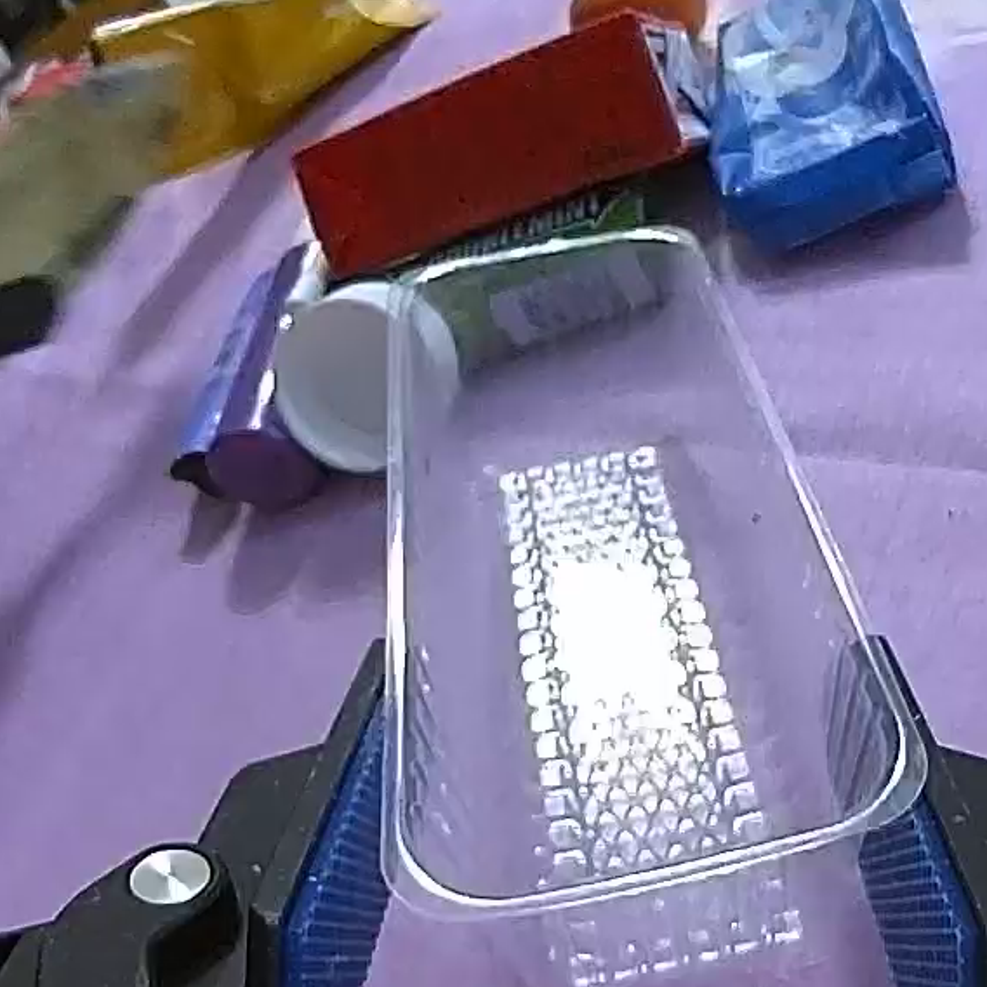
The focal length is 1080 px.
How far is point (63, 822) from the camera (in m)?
0.199
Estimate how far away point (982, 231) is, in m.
0.200
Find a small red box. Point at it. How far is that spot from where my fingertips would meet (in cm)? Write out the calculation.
Where the fingertips would meet: at (626, 719), depth ≈ 12.9 cm
Small red box: at (612, 99), depth ≈ 21.0 cm
Forward = object depth - fingertip depth = 21.0 - 12.9 = 8.1 cm
Right of the fingertips ≈ -0.2 cm
Down from the fingertips ≈ -10.1 cm
Distance = √(forward² + right² + down²) = √(8.1² + (-0.2)² + (-10.1)²) = 12.9 cm
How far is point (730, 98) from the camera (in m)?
0.226
